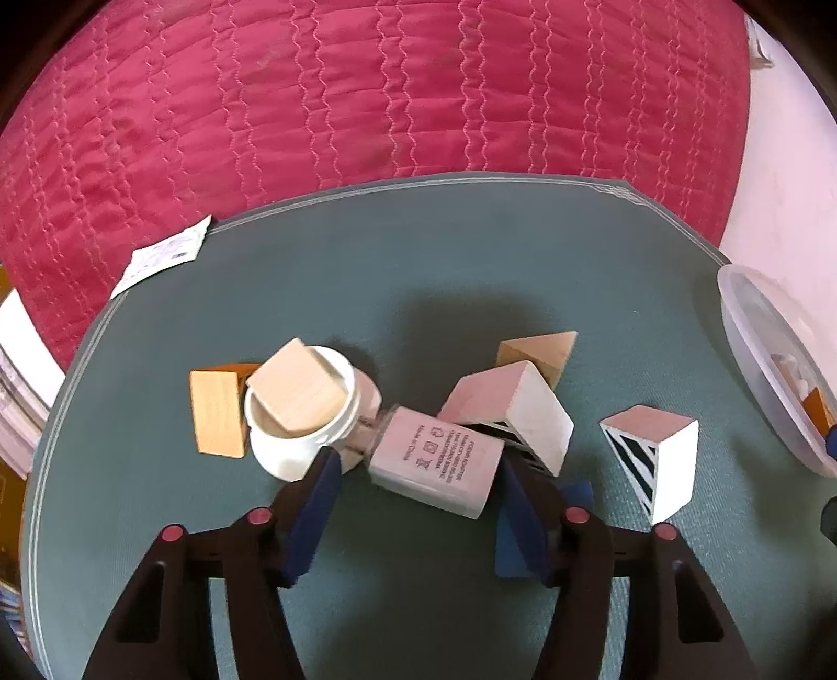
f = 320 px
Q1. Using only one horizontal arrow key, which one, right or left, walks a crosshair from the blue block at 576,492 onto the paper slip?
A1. Left.

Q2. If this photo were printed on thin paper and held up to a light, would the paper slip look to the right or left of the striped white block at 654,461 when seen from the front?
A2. Left.

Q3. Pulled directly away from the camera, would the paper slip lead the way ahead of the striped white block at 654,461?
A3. Yes.

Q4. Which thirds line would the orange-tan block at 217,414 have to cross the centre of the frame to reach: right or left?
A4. Right.

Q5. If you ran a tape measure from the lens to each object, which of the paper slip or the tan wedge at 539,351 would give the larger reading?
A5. The paper slip.

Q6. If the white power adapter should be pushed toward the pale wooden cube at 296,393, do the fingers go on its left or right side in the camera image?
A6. Right.

